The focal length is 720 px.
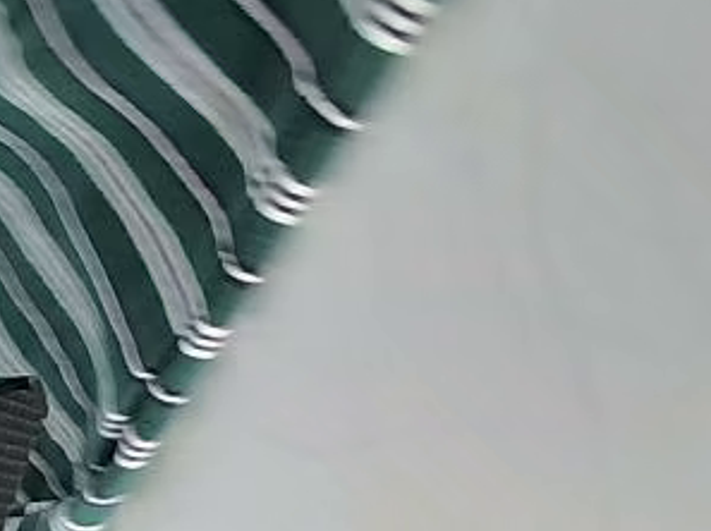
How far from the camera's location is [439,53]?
0.121 meters

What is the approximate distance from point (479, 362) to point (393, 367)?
0.018 m

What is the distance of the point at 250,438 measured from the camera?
0.158 m

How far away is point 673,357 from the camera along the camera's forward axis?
10.2 cm

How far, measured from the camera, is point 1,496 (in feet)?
0.293

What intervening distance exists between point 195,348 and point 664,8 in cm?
11.2

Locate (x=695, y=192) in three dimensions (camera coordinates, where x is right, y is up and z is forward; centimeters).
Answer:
(4.7, 1.0, 9.9)

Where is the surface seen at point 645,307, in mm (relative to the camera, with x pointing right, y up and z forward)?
(43, -6, 104)

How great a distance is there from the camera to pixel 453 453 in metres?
0.128

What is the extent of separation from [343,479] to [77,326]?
3.38 inches

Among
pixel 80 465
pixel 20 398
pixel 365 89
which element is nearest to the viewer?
pixel 20 398

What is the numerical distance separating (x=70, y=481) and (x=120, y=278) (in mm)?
70

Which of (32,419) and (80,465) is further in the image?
(80,465)

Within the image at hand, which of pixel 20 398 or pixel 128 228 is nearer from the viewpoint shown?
pixel 20 398

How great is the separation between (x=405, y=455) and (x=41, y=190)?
114mm

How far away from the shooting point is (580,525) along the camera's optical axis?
4.43 inches

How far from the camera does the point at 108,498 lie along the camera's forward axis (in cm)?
19.5

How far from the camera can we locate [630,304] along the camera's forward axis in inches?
4.16

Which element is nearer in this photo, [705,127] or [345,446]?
[705,127]

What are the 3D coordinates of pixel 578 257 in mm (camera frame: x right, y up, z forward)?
(34, 1, 110)

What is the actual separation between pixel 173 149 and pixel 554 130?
8.0 cm

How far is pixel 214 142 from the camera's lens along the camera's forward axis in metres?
0.149

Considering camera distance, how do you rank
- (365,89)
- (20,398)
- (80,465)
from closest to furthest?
1. (20,398)
2. (365,89)
3. (80,465)
